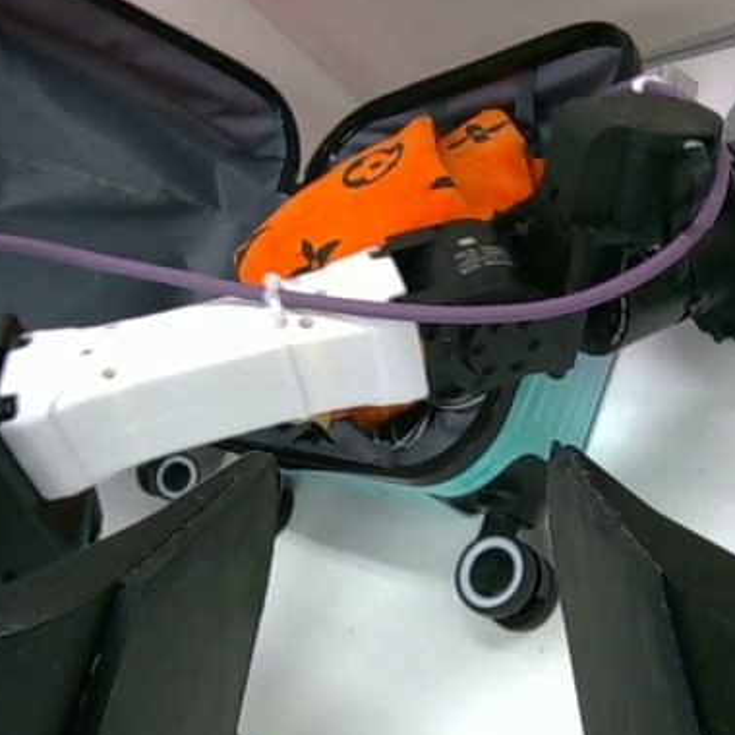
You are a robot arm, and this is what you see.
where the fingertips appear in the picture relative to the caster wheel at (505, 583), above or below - above
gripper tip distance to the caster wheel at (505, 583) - 35.7 cm
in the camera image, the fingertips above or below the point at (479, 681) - above
